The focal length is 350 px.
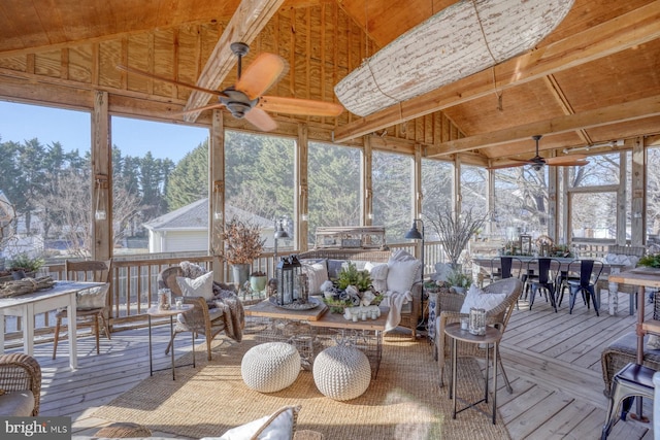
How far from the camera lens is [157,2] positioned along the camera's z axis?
4.10m

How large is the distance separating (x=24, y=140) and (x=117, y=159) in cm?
103

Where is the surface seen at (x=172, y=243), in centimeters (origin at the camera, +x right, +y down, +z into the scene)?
(-248, 37, 546)

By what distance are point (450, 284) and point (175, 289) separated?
3160 mm

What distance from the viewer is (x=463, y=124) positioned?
8852mm

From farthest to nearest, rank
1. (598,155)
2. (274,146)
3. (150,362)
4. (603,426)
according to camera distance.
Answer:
(598,155), (274,146), (150,362), (603,426)

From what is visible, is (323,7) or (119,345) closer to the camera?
(119,345)

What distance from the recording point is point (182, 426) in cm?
254

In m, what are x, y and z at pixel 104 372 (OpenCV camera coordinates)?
(-2.25, 1.52, 3.46)

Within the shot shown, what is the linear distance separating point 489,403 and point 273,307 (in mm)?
2065

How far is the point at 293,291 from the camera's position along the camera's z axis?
3555 mm

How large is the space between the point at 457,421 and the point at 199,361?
8.55 feet

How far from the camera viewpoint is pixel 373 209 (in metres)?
7.87

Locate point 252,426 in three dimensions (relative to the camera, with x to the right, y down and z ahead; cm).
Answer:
(-22, 58, 97)

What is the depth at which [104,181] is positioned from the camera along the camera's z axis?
477 centimetres

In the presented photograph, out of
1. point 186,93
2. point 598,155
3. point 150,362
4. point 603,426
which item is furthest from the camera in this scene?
point 598,155

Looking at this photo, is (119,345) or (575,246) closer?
(119,345)

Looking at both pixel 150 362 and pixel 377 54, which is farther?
pixel 150 362

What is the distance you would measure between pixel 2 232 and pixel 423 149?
7.63 m

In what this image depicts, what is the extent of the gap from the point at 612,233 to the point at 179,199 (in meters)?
9.50

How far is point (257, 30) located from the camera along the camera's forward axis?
113 inches

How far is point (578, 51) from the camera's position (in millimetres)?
3324

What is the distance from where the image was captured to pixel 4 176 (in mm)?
4363
